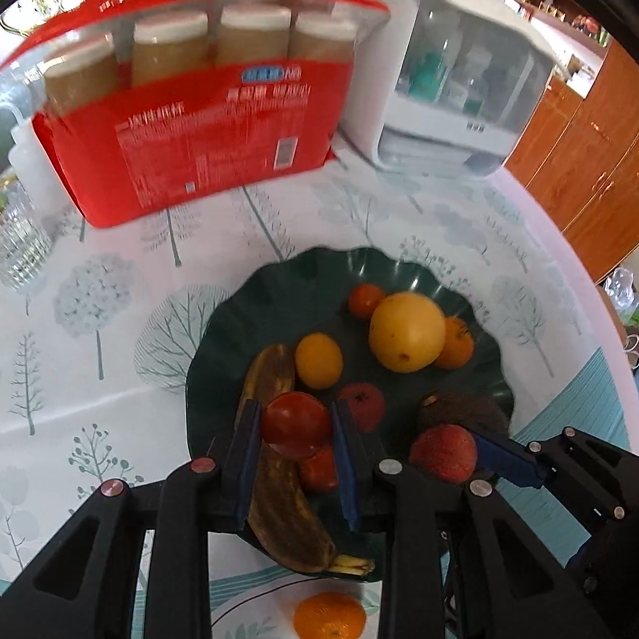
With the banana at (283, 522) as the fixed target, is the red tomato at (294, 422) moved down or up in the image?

down

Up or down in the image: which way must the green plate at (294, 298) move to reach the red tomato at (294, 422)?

down

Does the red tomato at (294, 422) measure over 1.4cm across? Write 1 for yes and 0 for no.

1

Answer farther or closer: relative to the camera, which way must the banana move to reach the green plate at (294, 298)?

farther

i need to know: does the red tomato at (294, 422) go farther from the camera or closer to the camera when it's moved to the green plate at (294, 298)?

farther

